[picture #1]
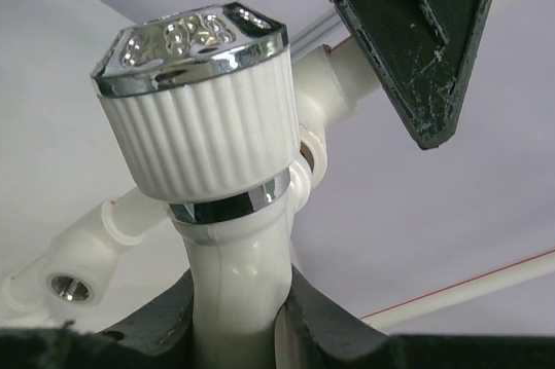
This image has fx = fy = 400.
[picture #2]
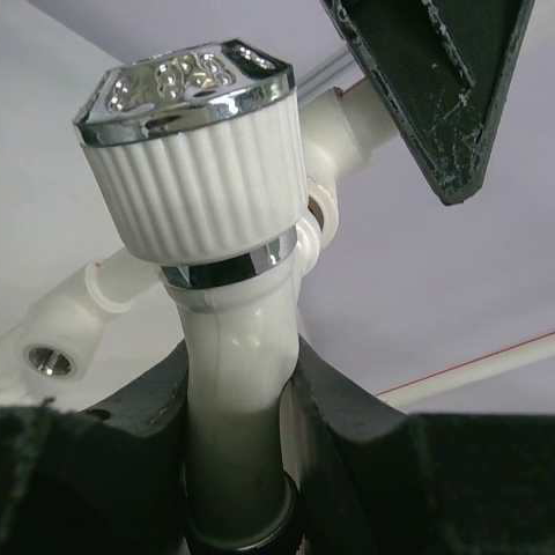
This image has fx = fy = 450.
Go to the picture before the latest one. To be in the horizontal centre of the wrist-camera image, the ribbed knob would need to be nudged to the right.
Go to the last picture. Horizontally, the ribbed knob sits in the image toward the left.
